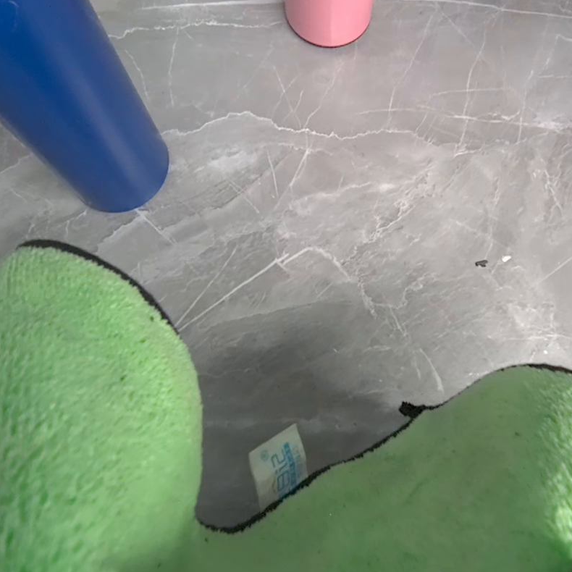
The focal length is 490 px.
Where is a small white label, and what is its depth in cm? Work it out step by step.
Position in the image: (279, 465)
Opposite edges: (254, 482), (304, 449)
Apparent size = √((304 - 254)² + (482 - 449)²) = 60 px
Physical size ≈ 3.3 cm
Distance = focal length × physical size / apparent size = 490 × 3.3 / 60 = 26.9 cm
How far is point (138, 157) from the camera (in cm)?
28.6
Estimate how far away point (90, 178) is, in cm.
27.7
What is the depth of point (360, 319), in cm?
30.7
